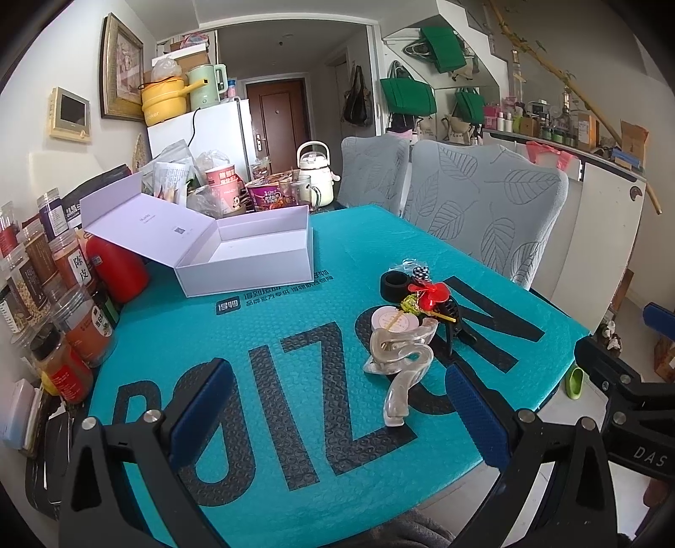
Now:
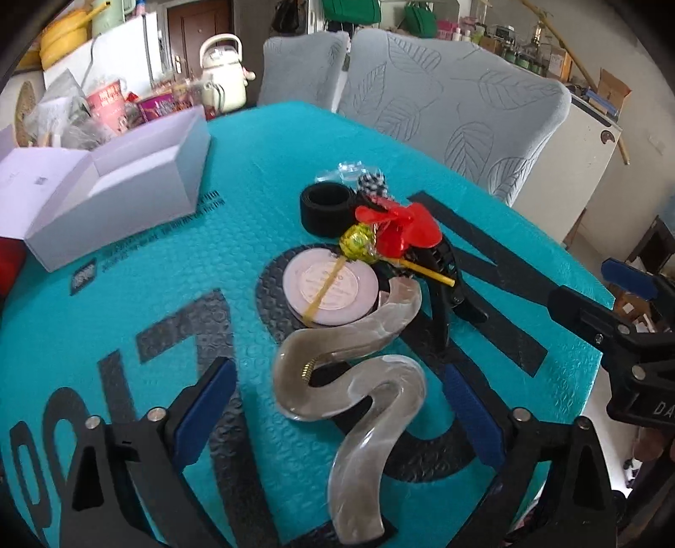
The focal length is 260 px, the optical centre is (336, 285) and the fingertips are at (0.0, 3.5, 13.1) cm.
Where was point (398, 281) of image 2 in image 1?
[427, 319]
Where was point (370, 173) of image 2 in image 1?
[419, 267]
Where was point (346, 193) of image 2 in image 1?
[405, 278]
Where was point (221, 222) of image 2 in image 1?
[332, 289]
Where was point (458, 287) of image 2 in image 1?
[458, 323]
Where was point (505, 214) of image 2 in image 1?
[508, 286]
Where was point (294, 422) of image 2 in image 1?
[370, 381]
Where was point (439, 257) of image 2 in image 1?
[450, 308]
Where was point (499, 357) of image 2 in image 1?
[484, 362]
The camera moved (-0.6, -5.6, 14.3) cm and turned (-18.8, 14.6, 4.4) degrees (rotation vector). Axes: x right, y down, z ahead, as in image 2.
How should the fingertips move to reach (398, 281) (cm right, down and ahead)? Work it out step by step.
Match in image 1: (427, 319)
Lens distortion: small
With the camera's turn undone = (427, 319) rotated by (18.8, -14.6, -4.4) degrees = (357, 229)
Disparity in y = 229 − 281 = -52 px
Pixels from centre = 229 − 285 = -56 px
Depth = (focal length × move down − pixels from centre × move ahead) ÷ disparity = (260 × (-5.6) − (-56) × 14.3) ÷ (-52) = (-1456 − (-800.8)) ÷ (-52) = -655.2 ÷ (-52) = 12.6 cm
Right of the camera = (x − centre x) × depth ÷ focal length = (398 − 336) × 12.6 ÷ 260 = 3.0 cm
Down from the camera = (y − centre y) × depth ÷ focal length = (281 − 285) × 12.6 ÷ 260 = -0.2 cm
From the fingertips = (right, down, depth) − fingertips = (3.0, -0.2, 12.6) − (0.0, 3.5, 13.1) = (3.0, -3.7, -0.5) cm
Is that point where the fingertips would close? no
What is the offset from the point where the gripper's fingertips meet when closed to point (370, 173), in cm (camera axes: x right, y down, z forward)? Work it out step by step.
Match in image 1: (419, 267)
Lens distortion: too large to triangulate
Estimated depth ≈ 19.2 cm
Right of the camera ≈ 2.7 cm
Down from the camera ≈ -8.9 cm
From the fingertips = (right, down, depth) − fingertips = (2.7, -8.9, 19.2) − (0.0, 3.5, 13.1) = (2.7, -12.4, 6.1) cm
Is that point where the fingertips would close? no
